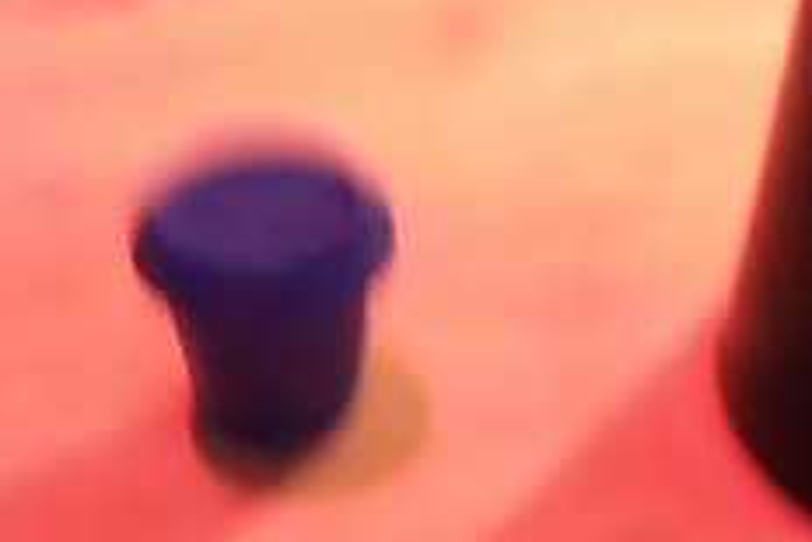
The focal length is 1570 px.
(1) is the dark blue capsule thinner than 0.02m across
Options: Yes | No
Solution: No
(2) How far back from the lens is the dark blue capsule?
Options: 0.21m | 0.81m | 0.41m
Solution: 0.21m
